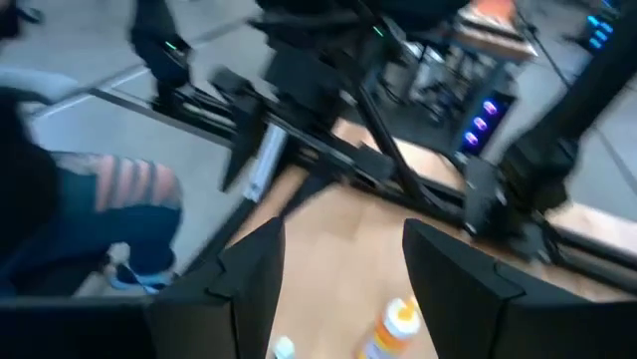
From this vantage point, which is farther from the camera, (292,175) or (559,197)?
(292,175)

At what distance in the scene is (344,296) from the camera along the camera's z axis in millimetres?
388

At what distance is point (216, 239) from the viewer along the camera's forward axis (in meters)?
0.416

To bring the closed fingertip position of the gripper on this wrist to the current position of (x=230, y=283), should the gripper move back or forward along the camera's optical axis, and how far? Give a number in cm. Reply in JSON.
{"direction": "back", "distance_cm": 4.6}

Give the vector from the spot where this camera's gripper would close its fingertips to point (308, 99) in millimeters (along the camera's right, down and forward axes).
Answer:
(-17, -74, 121)

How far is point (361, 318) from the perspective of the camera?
372 mm

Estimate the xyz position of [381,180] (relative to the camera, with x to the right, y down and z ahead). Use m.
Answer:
(0.053, 0.003, 0.264)

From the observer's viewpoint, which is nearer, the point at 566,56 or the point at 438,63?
the point at 438,63

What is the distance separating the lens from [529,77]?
10.814 ft

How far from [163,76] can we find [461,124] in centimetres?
197.4

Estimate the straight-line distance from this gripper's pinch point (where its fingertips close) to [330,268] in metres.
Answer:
0.321

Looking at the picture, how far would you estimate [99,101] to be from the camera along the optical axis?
1994mm

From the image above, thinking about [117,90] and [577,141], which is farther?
[117,90]

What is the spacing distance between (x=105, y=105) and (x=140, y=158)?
59.1cm

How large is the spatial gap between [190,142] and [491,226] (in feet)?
5.558

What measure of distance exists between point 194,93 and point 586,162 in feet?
9.413

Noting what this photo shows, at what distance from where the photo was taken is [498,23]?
1.514 metres

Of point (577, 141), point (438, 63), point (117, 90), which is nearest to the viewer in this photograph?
point (577, 141)

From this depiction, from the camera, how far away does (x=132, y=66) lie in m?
2.394

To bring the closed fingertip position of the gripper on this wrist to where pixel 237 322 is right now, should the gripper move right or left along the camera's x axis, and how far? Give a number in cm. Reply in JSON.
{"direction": "left", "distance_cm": 2.6}

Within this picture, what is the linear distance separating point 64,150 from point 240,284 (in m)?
2.036

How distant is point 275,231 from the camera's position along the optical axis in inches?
3.62

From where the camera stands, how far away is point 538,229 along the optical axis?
0.484m

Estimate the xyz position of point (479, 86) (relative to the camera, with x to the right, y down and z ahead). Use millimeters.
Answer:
(1068, -599, 2111)

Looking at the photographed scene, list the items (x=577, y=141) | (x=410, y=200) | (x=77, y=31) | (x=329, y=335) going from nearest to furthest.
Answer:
1. (x=329, y=335)
2. (x=577, y=141)
3. (x=410, y=200)
4. (x=77, y=31)

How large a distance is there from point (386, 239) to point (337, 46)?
0.968 feet

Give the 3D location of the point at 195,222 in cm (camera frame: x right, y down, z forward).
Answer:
(-52.9, 19.7, 141.5)
